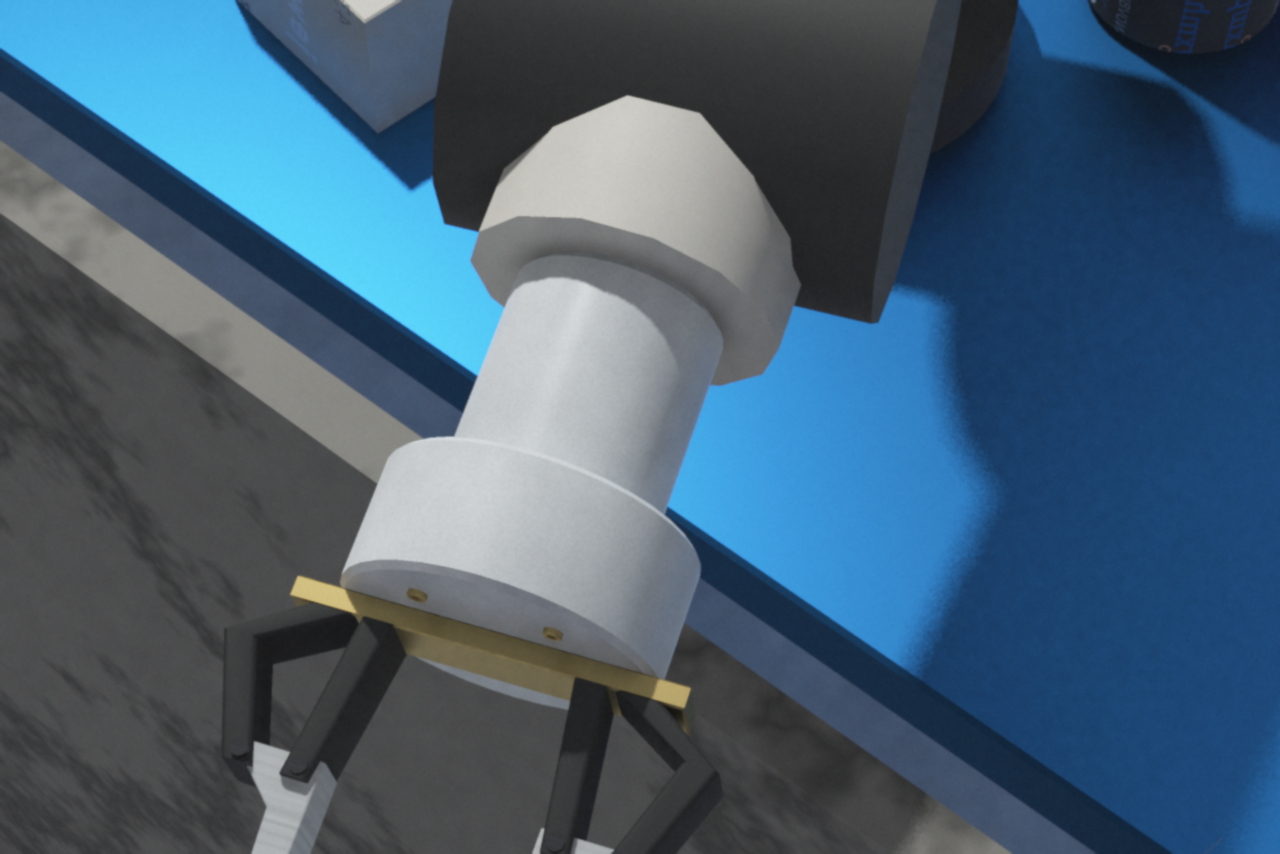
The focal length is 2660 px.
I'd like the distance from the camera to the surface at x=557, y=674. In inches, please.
24.7 in
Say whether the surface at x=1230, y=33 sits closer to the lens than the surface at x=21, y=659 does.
yes
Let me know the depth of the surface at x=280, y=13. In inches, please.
39.6 in
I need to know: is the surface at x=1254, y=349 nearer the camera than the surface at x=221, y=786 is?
yes
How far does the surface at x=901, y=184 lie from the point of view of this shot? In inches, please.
26.7 in
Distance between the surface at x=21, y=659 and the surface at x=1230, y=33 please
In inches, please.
23.2 in
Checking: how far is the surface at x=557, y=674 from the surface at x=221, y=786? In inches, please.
20.2 in
